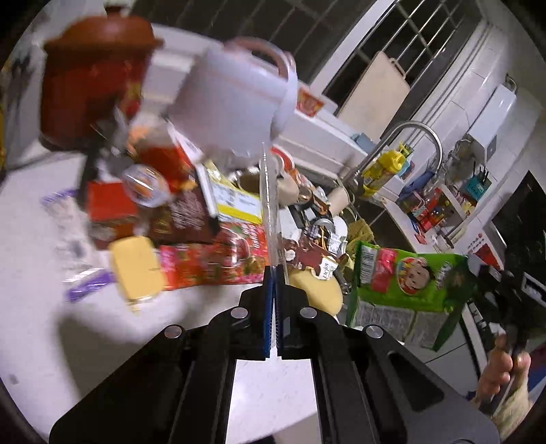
Query: What is the depth value of point (96, 235)?
A) 100 millimeters B) 145 millimeters
Result: B
Query: How far off is point (129, 336) from point (304, 108)?
A) 2094 millimeters B) 339 millimeters C) 622 millimeters D) 1142 millimeters
Result: C
Query: What depth would a depth sensor at the camera report for point (129, 336)?
A) 829 millimeters B) 245 millimeters C) 450 millimeters D) 133 millimeters
Result: D
Query: Relative to point (352, 339), how far back does point (254, 73) sit?
A) 350 millimeters B) 243 millimeters C) 169 millimeters D) 118 millimeters
Result: C
Query: I want to know how far point (215, 119) is from the camera.
A) 492 millimeters B) 268 millimeters C) 146 millimeters
Result: B
Query: Under 1300 millimeters from the camera, point (304, 108)?
A) Yes B) No
Result: A
Query: So how far is point (223, 179) from point (215, 119)?
A) 90 millimeters B) 20 millimeters C) 43 millimeters D) 10 millimeters
Result: A
